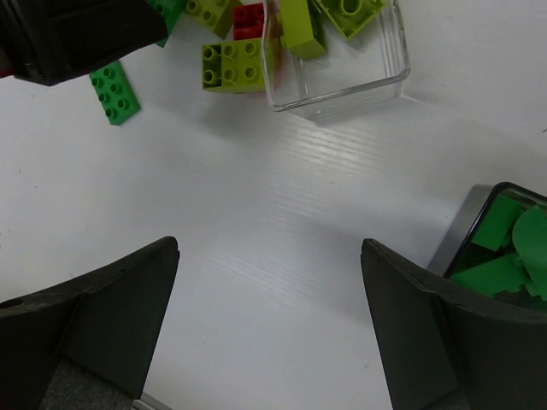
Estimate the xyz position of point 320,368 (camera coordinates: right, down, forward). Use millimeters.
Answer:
(32, 138, 277)

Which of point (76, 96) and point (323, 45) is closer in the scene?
point (323, 45)

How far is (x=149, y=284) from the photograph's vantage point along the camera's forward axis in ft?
0.390

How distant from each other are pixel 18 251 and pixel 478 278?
459 millimetres

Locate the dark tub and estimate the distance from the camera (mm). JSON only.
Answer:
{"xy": [466, 241], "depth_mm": 187}

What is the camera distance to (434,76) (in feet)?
0.745

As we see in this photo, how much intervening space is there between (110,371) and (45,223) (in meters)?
0.343

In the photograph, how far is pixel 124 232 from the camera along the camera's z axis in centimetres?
32.8

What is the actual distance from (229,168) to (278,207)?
0.054 metres

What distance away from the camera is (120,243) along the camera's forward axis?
331 millimetres

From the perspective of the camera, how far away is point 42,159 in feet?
1.161

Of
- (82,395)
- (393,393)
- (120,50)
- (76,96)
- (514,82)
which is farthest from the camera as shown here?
(76,96)

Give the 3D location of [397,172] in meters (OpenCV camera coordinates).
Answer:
(0.084, -0.022, 0.241)

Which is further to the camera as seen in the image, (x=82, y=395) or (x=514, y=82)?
(x=514, y=82)

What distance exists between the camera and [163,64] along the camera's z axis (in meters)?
0.294

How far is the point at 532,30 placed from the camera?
0.207 metres

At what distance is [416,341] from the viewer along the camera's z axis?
0.290 feet

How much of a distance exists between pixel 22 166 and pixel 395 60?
39.2 cm
